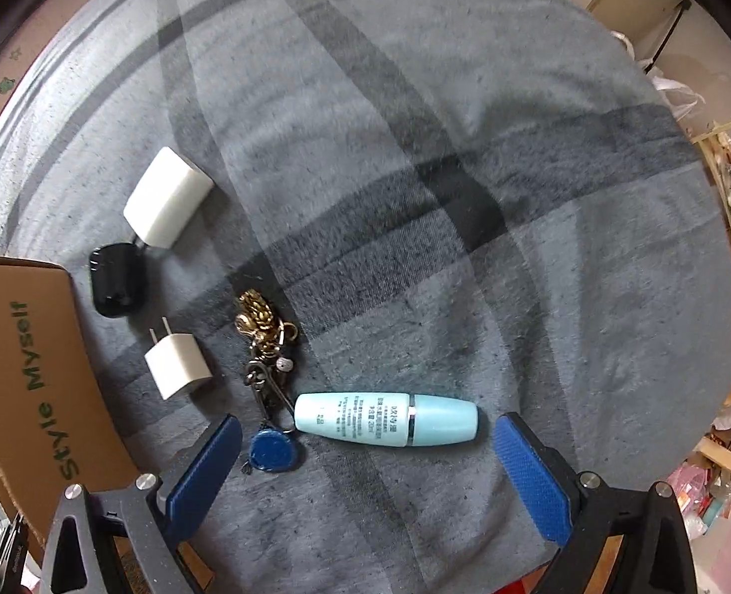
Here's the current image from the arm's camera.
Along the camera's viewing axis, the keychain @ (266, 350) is 15.0 cm out.
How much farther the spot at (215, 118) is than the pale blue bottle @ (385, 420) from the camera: 2.6 cm.
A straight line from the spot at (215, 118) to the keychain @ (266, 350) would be 15.2 cm long.
